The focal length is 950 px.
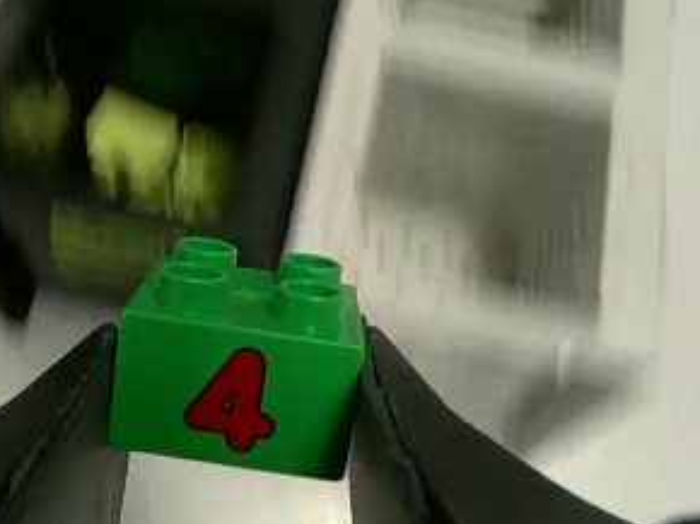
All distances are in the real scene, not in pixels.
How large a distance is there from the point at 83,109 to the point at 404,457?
296mm

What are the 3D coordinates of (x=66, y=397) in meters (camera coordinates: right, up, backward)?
(-0.033, -0.016, -0.109)

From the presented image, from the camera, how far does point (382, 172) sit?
0.371 meters

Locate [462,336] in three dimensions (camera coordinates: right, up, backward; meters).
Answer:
(0.033, -0.022, -0.282)

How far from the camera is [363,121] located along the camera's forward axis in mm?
285

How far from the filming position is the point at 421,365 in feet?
1.080

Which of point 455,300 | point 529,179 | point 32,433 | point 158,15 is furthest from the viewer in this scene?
point 529,179

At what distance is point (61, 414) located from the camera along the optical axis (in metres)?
0.103

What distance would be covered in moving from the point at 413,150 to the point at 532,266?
6.7 centimetres

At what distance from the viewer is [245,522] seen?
1.190 feet

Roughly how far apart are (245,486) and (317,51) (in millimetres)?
172

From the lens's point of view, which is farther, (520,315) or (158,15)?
(158,15)

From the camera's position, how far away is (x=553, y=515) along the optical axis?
3.13 inches

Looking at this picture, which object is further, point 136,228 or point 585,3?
point 585,3

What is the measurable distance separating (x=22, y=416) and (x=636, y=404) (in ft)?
1.106

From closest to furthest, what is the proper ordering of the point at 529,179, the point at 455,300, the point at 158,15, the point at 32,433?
the point at 32,433 → the point at 455,300 → the point at 158,15 → the point at 529,179

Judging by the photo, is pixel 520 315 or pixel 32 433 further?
pixel 520 315

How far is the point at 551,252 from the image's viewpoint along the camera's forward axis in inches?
13.61

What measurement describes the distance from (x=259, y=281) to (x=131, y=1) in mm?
199

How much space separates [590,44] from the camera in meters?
0.347

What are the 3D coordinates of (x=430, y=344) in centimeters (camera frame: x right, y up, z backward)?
(2.5, -2.5, -29.9)

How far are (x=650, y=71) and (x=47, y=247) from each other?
207mm

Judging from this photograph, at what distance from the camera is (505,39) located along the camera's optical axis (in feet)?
0.994
